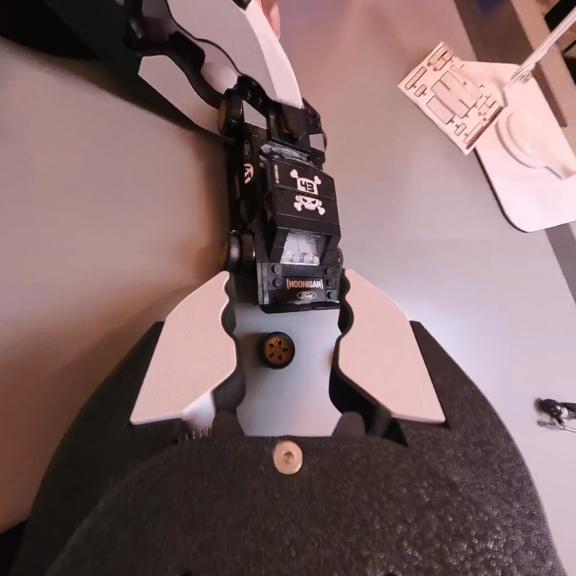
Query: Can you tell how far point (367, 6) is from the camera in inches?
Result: The camera is 11.0 inches from point (367, 6).
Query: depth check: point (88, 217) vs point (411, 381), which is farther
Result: Looks like point (88, 217).
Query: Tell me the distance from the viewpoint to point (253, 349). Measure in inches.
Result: Point (253, 349) sits about 6.5 inches away.
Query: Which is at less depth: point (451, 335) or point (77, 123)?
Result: Point (77, 123) is closer to the camera.
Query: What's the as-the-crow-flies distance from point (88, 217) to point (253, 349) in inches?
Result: ~5.4 inches
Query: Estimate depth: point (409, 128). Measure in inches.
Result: I'd estimate 10.0 inches.
